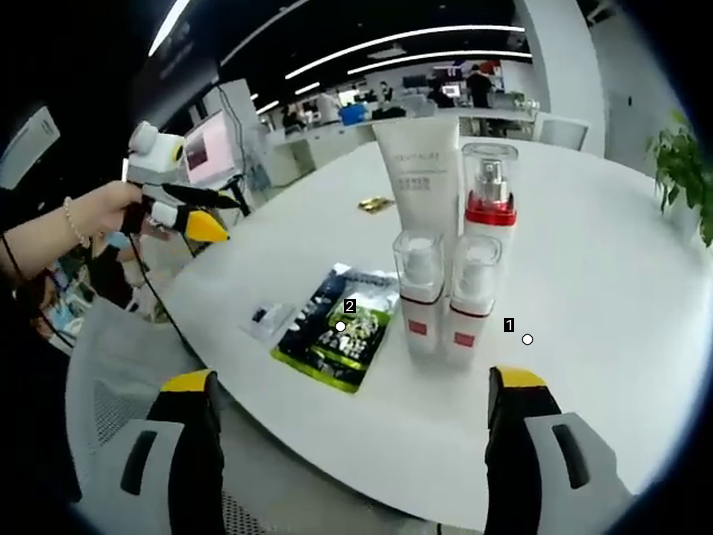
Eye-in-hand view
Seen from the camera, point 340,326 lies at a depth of 257 millimeters.
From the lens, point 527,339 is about 177 millimeters away.
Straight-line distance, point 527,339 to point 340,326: 201 millimeters.
